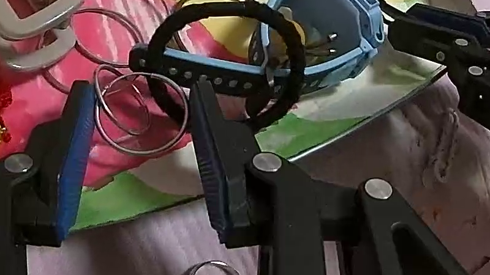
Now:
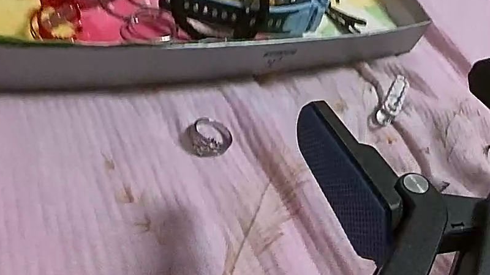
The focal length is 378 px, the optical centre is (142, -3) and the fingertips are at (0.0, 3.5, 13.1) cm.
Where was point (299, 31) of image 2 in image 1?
[339, 80]
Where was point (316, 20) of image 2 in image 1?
[363, 62]
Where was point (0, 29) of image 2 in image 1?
out of view
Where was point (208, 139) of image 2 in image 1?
out of view
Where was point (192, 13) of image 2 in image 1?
[183, 81]
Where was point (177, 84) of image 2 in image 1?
[162, 209]
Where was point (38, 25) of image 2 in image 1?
out of view
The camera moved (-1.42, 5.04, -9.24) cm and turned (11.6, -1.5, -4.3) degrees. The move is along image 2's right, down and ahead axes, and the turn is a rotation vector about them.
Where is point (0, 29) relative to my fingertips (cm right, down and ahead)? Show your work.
In image 1: out of view, so can't triangulate
Depth ≈ 19.1 cm
Right of the camera ≈ -7.5 cm
Down from the camera ≈ 1.7 cm
Offset = (right, down, depth) − fingertips = (-7.5, 1.7, 19.1) − (0.0, 3.5, 13.1) = (-7.5, -1.8, 6.0) cm
Between the fingers? no
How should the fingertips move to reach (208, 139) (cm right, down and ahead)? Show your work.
In image 1: out of view, so can't triangulate
Depth ≈ 16.4 cm
Right of the camera ≈ 3.1 cm
Down from the camera ≈ 6.6 cm
Offset = (right, down, depth) − fingertips = (3.1, 6.6, 16.4) − (0.0, 3.5, 13.1) = (3.1, 3.1, 3.3) cm
Between the fingers? no
